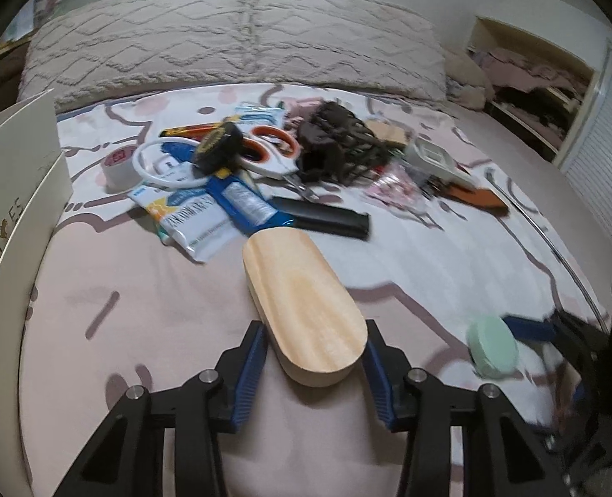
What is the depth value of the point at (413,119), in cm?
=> 42.1 cm.
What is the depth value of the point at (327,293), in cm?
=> 11.2 cm.
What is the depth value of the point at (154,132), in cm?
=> 25.9 cm.
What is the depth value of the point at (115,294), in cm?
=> 12.3 cm.
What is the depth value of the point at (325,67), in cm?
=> 52.9 cm.
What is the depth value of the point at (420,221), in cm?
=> 21.4 cm.
